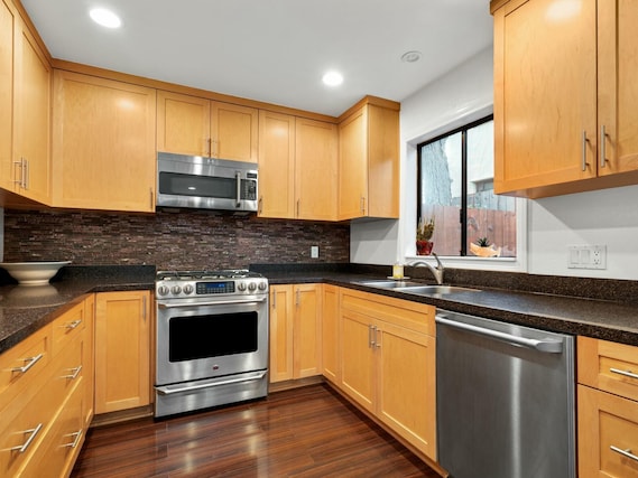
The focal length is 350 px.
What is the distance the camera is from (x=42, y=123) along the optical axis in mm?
2273

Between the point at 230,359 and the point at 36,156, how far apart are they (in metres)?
1.80

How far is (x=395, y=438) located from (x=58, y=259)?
8.81 ft

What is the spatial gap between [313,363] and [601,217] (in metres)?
2.18

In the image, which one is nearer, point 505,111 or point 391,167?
point 505,111

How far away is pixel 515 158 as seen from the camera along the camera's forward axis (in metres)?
1.60

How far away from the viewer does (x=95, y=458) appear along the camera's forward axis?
75.3 inches

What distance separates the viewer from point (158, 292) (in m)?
2.32

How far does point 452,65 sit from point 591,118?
1260 millimetres

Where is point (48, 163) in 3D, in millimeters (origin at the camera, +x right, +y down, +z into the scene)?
(-1818, -506, 2410)

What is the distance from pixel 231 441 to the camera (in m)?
2.05

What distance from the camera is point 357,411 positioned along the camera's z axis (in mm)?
2399

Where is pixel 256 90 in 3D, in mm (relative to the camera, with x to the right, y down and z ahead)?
(-499, -1195, 2799)

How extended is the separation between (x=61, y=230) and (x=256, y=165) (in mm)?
1546

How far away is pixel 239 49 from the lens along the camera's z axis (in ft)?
7.34

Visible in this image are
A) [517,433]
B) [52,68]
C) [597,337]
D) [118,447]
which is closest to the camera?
[597,337]

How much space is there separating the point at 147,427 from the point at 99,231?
151 cm

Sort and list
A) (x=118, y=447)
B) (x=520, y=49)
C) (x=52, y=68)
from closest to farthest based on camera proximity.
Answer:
(x=520, y=49)
(x=118, y=447)
(x=52, y=68)

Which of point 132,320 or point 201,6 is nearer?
point 201,6

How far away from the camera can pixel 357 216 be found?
2.99m

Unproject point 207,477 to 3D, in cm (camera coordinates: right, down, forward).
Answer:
(-54, 117, 173)

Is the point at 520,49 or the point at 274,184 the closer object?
the point at 520,49

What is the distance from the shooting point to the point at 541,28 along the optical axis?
4.89 feet
